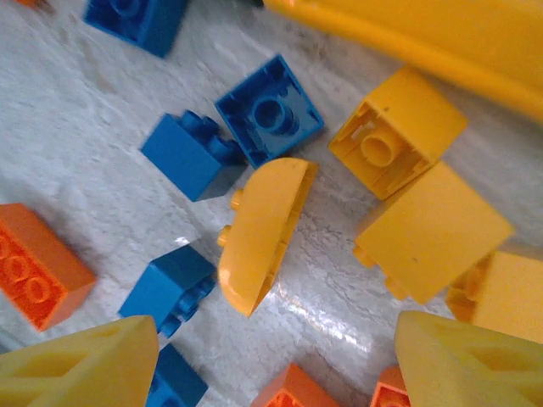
Putting the orange brick located at (46, 281) and the blue brick located at (268, 112) in a lunchbox without changing their sideways order in the image, on which side does the orange brick located at (46, 281) end up: left or right?
left

Sweeping a ruler's edge top-to-bottom across the picture, which object does it meet first, the yellow lego located at (268, 207) or the blue brick located at (268, 112)?
the blue brick

Hauling the orange brick located at (46, 281) over to the yellow lego located at (268, 207), which side of the orange brick located at (46, 281) is the trailing side, left or right?
left

